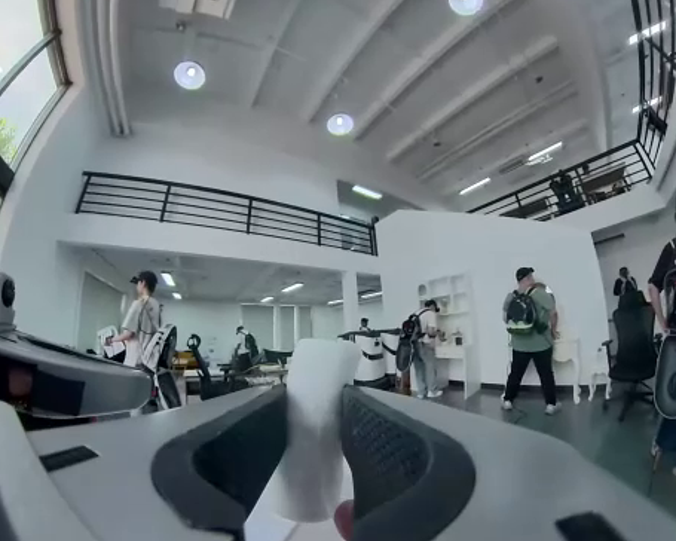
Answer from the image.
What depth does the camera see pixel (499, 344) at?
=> 2.83 metres.
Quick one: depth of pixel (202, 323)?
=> 6.53 metres.
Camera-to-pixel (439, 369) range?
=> 3.27 metres.
